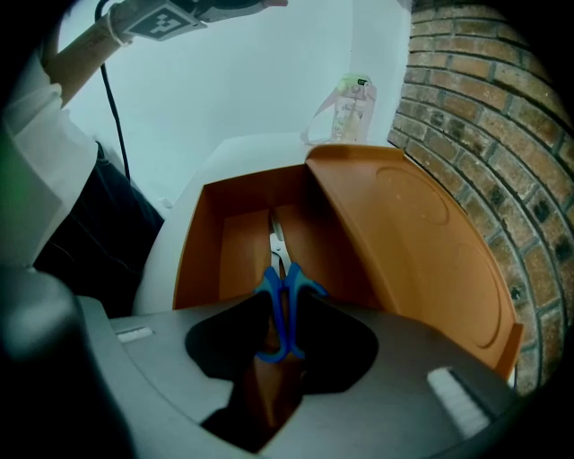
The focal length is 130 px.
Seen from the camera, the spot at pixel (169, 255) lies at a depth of 5.5 inches.
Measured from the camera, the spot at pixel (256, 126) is 15.9 inches away.
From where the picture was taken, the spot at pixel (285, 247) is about 5.5 inches away.
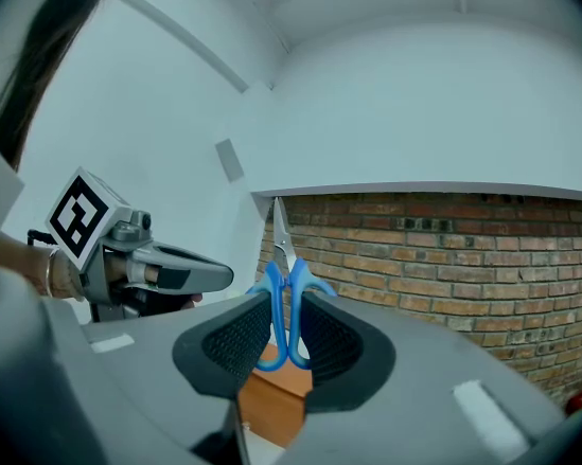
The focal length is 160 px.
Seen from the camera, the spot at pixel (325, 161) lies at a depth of 24.4 inches.
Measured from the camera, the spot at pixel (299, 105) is 30.4 inches away.
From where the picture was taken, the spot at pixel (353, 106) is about 23.0 inches away.
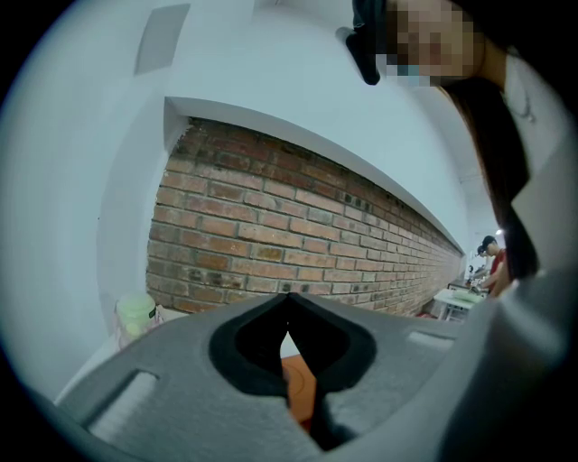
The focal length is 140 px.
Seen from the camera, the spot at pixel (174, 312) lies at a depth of 13.5 inches.
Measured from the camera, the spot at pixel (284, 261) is 19.2 inches away.
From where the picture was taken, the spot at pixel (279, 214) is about 19.1 inches away.
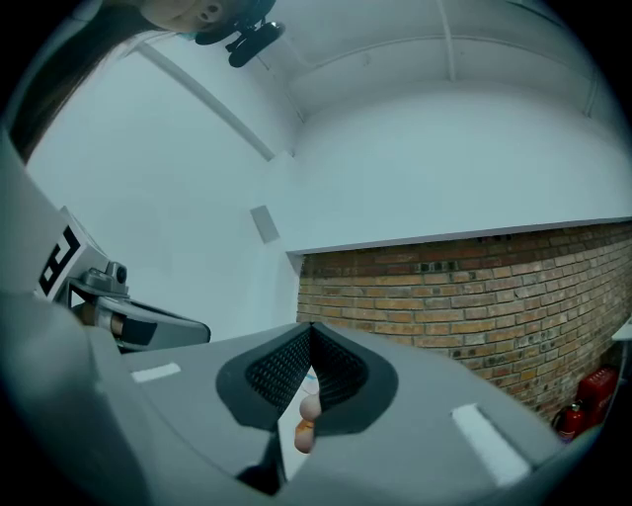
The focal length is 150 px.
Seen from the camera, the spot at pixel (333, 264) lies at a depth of 34.9 inches.
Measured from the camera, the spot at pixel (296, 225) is 36.3 inches away.
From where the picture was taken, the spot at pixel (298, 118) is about 54.0 inches away.
